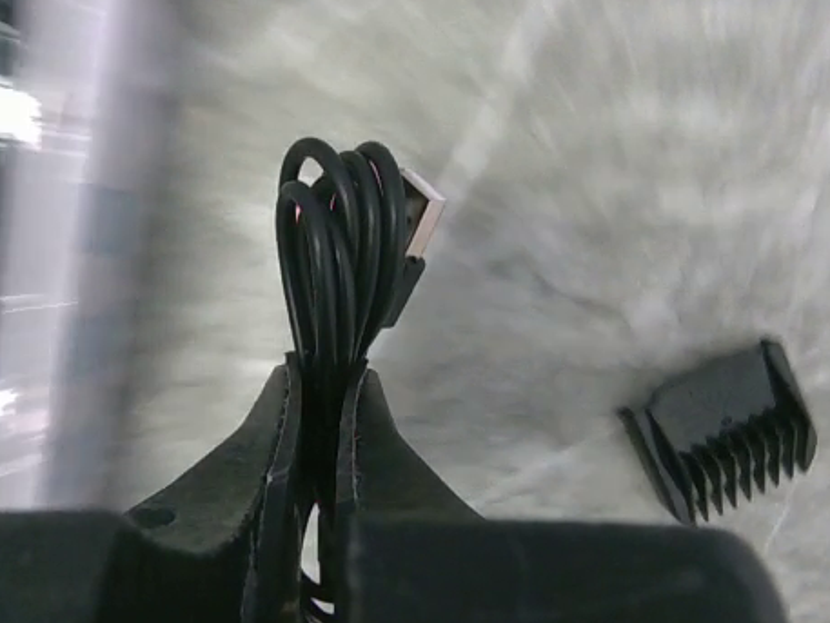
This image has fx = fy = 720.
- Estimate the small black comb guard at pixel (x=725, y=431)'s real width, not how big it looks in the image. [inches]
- 1.9 inches
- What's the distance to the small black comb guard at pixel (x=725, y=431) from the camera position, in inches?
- 8.1 inches
